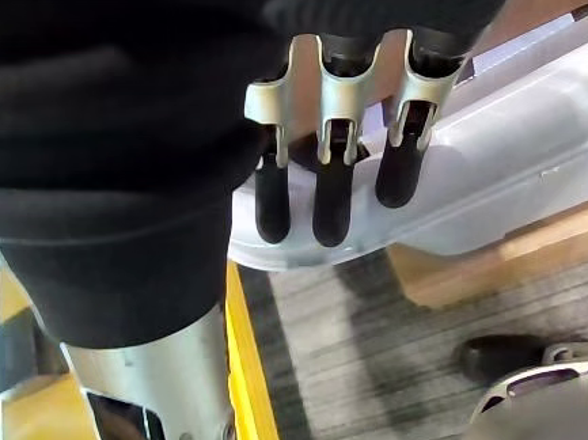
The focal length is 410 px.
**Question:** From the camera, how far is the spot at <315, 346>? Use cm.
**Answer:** 65.0cm

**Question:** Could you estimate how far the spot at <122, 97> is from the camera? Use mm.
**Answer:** 46mm

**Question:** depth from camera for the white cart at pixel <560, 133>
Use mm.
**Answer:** 145mm

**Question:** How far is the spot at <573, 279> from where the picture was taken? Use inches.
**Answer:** 20.8in

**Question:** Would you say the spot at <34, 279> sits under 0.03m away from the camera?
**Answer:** no

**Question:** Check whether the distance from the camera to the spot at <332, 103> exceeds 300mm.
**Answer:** no

